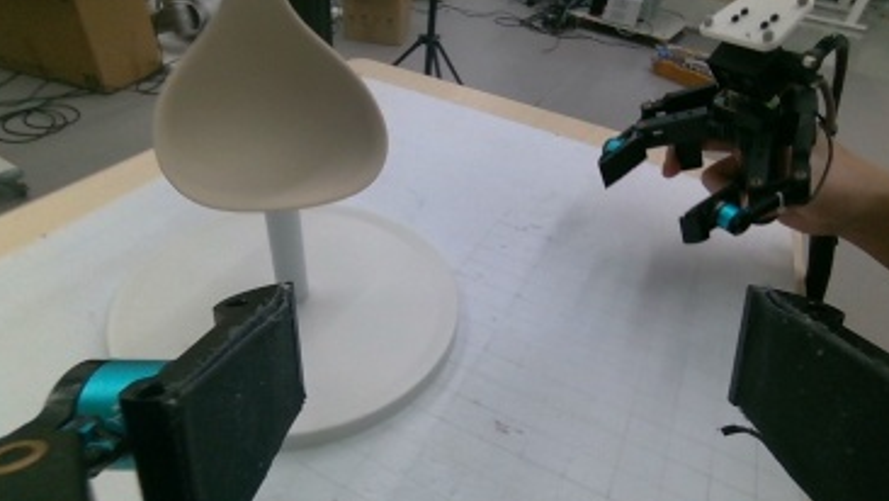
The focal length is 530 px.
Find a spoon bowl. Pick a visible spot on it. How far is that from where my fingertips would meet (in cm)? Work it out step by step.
Where the fingertips would meet: pixel (512, 314), depth ≈ 11.2 cm
Spoon bowl: pixel (265, 113), depth ≈ 19.1 cm
Ahead = object depth - fingertip depth = 19.1 - 11.2 = 7.9 cm
Right of the fingertips ≈ -8.2 cm
Down from the fingertips ≈ -6.9 cm
Straight-line distance = √(ahead² + right² + down²) = √(7.9² + (-8.2)² + (-6.9)²) = 13.3 cm
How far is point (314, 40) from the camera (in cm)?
17.8
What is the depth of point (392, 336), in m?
0.319
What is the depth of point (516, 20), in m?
3.168
